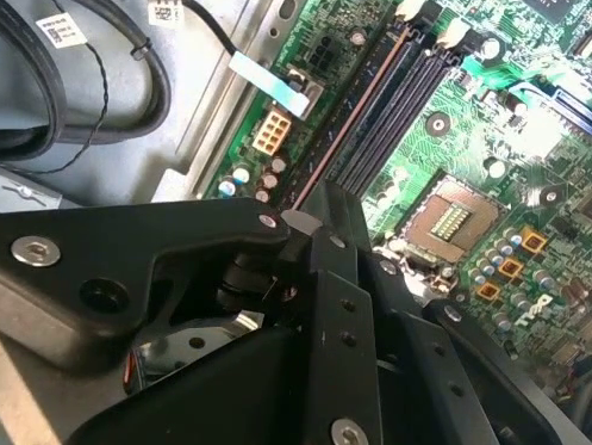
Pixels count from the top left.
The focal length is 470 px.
<question>Tell me the distance between the camera and the spot at (x=219, y=173). A rough figure will do.</question>
<answer>Close to 9 inches.</answer>
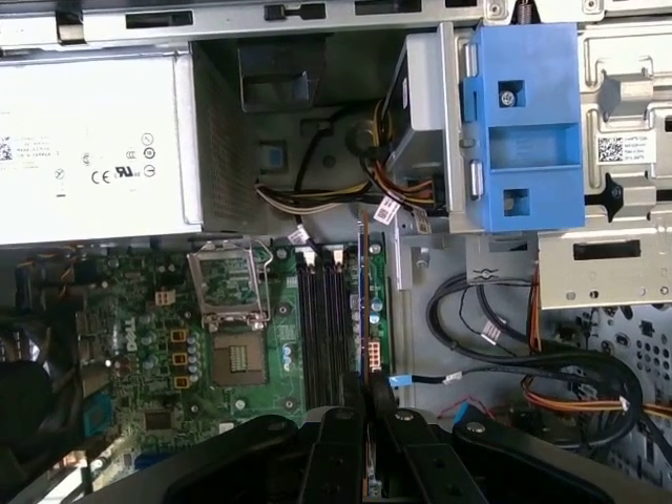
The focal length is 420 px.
<question>Tell me the distance between the camera and the power supply at (x=93, y=158). A rough figure will do.</question>
<answer>Close to 7 inches.</answer>
